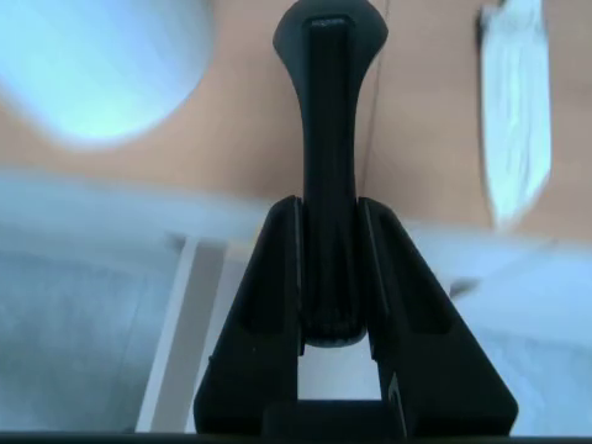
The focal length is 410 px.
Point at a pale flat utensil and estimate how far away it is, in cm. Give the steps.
Position in the image: (516, 111)
Endpoints: (480, 115), (551, 114)
Size in the image = sqrt((551 - 480)^2 + (115 - 114)^2) = 71 px
True size: about 5.0 cm
Depth = focal length * true size / size in the image = 410 * 5.0 / 71 = 28.9 cm
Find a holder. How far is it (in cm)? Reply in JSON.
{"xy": [94, 62], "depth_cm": 22.5}
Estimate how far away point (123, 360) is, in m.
1.014
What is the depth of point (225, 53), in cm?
32.3
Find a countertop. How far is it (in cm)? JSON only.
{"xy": [400, 123], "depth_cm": 29.9}
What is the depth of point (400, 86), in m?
0.311
